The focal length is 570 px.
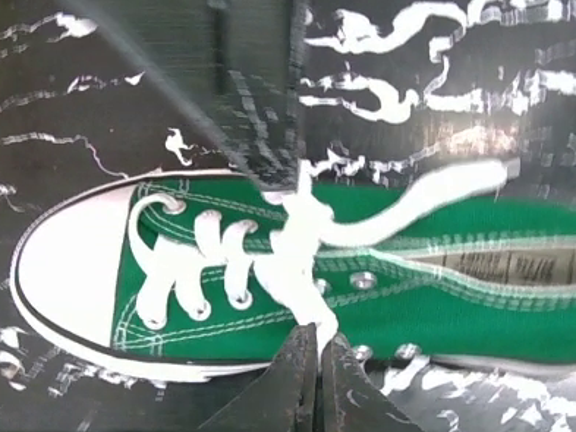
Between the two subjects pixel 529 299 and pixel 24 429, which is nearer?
pixel 529 299

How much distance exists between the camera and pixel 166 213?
23.7cm

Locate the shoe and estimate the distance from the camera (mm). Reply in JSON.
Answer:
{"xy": [490, 303], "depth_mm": 186}

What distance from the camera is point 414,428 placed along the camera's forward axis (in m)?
0.08

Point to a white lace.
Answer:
[301,243]

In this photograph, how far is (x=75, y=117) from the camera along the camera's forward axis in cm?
31.8

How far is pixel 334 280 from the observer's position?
0.631 ft

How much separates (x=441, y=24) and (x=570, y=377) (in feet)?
0.59

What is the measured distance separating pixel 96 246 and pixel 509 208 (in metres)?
0.16

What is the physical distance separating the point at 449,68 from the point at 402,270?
0.447 feet

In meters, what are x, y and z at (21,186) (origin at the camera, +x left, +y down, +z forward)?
(0.139, -0.014, 0.311)

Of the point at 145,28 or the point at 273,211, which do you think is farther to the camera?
the point at 273,211

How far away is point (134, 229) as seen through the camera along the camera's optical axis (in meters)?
0.23

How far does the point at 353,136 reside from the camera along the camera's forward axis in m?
0.28

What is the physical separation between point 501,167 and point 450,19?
86mm

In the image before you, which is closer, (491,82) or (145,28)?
(145,28)

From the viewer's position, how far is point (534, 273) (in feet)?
0.60

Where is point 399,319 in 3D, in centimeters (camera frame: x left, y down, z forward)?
(-3.9, 3.7, 19.6)

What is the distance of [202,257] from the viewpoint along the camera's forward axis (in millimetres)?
220
